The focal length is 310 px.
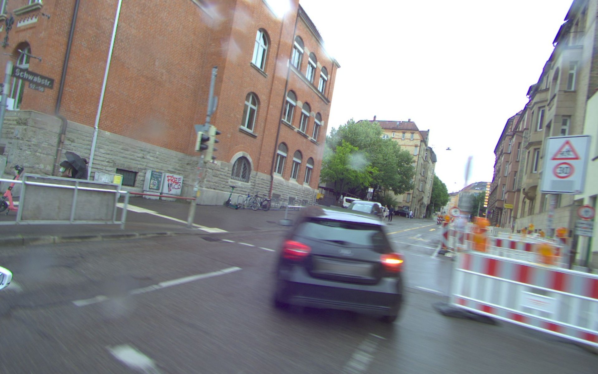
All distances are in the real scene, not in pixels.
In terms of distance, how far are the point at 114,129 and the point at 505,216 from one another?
4744 centimetres

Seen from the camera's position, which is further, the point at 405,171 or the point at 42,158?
the point at 405,171

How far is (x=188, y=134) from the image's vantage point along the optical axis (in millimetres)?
18392

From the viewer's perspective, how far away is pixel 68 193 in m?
6.60

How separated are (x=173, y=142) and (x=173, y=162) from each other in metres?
1.11

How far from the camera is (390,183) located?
47.2 metres

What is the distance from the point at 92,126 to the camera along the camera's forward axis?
1373 cm

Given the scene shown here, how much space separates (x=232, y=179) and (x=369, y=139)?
103ft

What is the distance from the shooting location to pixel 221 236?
976 cm

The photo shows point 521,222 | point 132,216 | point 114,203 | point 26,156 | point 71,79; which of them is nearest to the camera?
point 114,203

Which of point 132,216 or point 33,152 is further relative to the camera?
point 33,152

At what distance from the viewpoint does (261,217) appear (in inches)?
645

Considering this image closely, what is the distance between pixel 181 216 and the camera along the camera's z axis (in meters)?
12.3

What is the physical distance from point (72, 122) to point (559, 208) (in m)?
27.6

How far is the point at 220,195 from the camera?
61.6ft

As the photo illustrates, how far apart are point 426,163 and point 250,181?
56.7 m

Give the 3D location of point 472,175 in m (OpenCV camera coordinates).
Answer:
(2.83, -0.31, 5.07)

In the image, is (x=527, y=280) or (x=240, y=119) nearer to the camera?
(x=527, y=280)

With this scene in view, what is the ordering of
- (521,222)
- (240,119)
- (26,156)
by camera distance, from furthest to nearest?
(521,222), (240,119), (26,156)

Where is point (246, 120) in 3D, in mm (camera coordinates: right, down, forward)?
(-3639, -4847, 20682)

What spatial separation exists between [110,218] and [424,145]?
67711 millimetres

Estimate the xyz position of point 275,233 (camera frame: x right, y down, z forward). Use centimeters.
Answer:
(-100, 146, 1223)

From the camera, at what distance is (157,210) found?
13.0 meters
